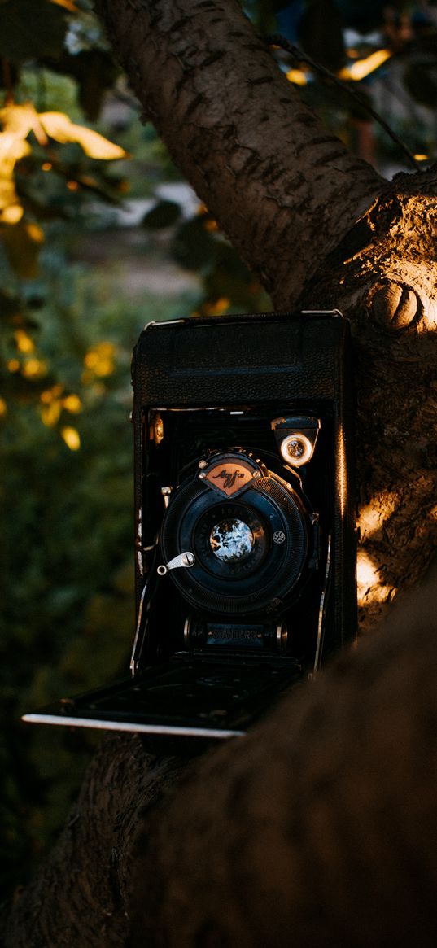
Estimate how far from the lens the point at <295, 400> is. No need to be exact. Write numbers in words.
Twenty-four inches

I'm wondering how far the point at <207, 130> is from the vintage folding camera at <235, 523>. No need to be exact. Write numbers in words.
Seven inches

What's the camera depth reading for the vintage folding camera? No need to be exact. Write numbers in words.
Twenty-four inches

